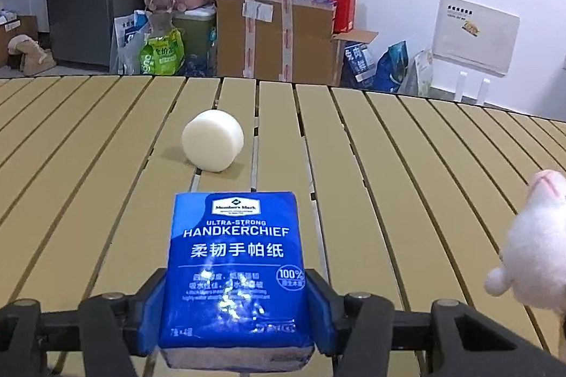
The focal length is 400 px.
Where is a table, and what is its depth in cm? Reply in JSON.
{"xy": [25, 186], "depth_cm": 39.0}
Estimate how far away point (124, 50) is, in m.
1.864
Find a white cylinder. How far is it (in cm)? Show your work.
Location: (213, 141)
Endpoints: (193, 165), (230, 115)
Apparent span = sqrt((230 - 193)^2 + (165 - 115)^2) = 62 px
Actual span: about 6.5 cm
Depth = focal length * actual span / apparent span = 400 * 6.5 / 62 = 41.9 cm
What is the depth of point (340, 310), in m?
0.106
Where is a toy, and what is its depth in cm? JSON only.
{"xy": [564, 251], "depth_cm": 12.4}
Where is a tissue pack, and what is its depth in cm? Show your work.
Location: (238, 278)
Endpoints: (165, 282), (305, 282)
Apparent span = 305 - 165 = 140 px
Actual span: about 4.9 cm
Depth = focal length * actual span / apparent span = 400 * 4.9 / 140 = 14.0 cm
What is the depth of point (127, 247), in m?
0.325
